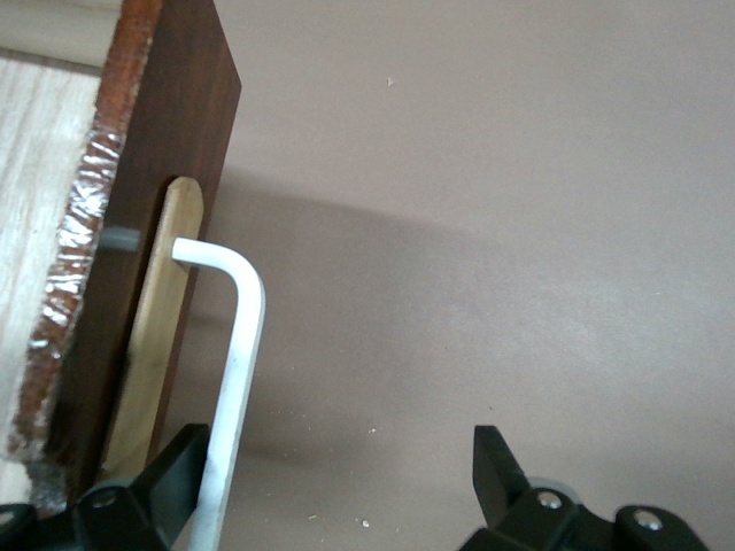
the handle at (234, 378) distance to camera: 133 millimetres
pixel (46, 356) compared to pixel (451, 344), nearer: pixel (46, 356)
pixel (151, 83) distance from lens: 118 millimetres
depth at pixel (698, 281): 297 millimetres
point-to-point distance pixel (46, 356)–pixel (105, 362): 20 millimetres
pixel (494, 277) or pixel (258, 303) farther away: pixel (494, 277)
